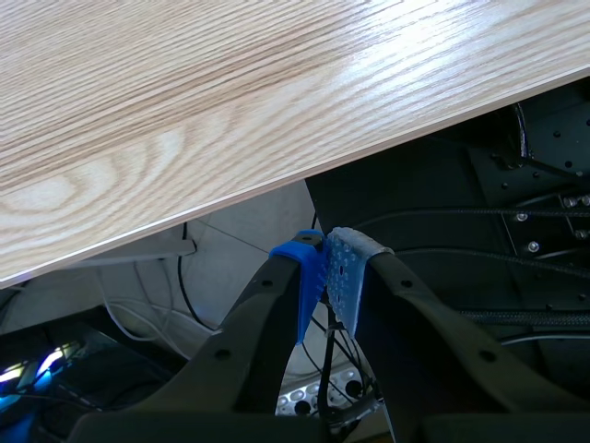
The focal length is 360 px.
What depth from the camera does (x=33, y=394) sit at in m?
0.671

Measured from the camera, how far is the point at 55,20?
0.505 feet

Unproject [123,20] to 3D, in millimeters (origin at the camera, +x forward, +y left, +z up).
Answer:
(150, 73, 87)

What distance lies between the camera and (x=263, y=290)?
8.8 centimetres

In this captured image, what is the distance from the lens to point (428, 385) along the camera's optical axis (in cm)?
7.4

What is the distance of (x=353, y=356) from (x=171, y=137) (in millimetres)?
762

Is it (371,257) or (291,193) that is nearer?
(371,257)

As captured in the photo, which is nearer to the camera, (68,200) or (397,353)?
(397,353)

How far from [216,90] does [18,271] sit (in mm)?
115

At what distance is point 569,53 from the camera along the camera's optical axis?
5.17 inches

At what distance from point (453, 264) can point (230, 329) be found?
327 millimetres

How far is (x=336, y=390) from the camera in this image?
2.701ft

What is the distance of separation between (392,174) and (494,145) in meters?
0.099

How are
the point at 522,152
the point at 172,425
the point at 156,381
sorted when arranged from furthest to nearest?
the point at 156,381, the point at 522,152, the point at 172,425

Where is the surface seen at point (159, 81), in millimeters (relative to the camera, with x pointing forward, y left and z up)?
(148, 57, 61)

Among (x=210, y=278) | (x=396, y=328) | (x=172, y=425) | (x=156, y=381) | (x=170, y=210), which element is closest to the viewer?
(x=172, y=425)

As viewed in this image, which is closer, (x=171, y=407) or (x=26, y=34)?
(x=171, y=407)

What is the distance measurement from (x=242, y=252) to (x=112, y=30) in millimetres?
745

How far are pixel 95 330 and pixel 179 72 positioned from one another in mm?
800

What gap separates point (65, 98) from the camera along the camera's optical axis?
153 mm

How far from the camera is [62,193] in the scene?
15.3 centimetres

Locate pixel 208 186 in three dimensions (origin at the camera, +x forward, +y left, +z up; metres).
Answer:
(0.146, 0.036, 0.017)

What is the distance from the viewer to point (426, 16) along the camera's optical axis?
13.7cm
